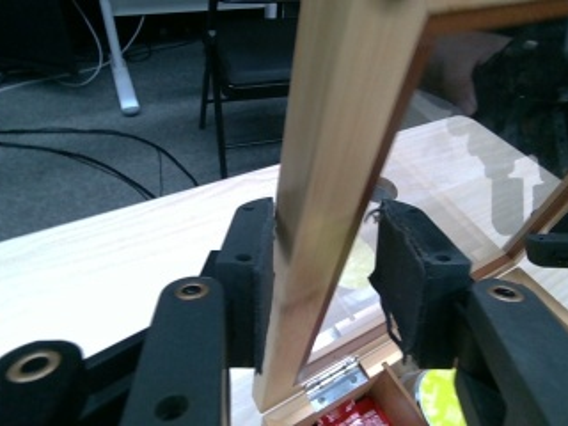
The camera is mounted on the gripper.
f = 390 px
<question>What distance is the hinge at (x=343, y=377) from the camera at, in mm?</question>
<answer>I'd estimate 229 millimeters.</answer>
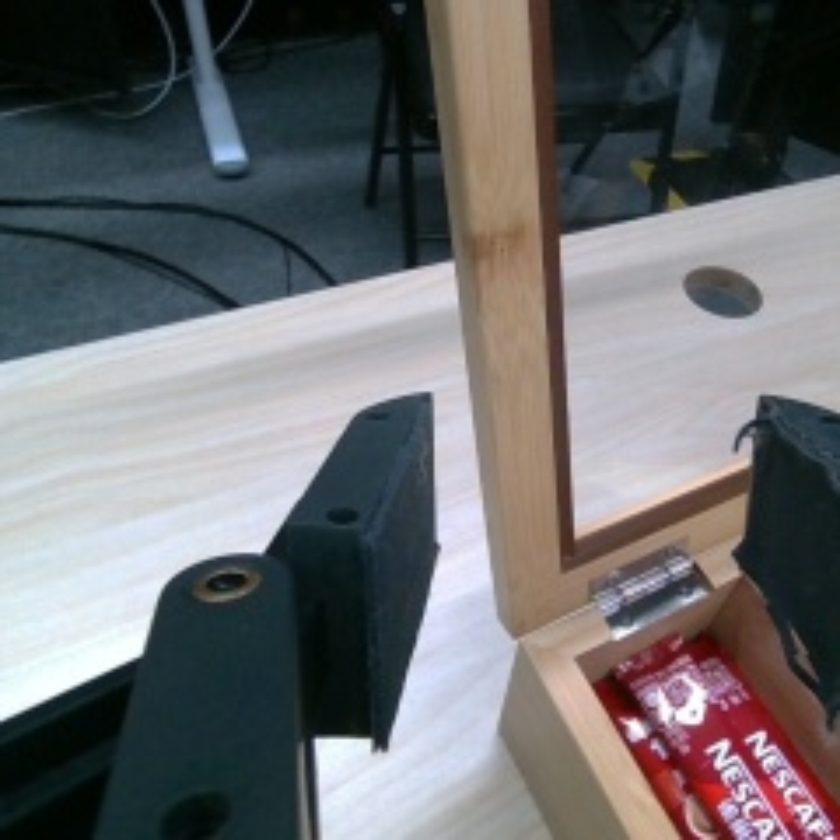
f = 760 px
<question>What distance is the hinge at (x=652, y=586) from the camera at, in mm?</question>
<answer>I'd estimate 243 millimeters.</answer>
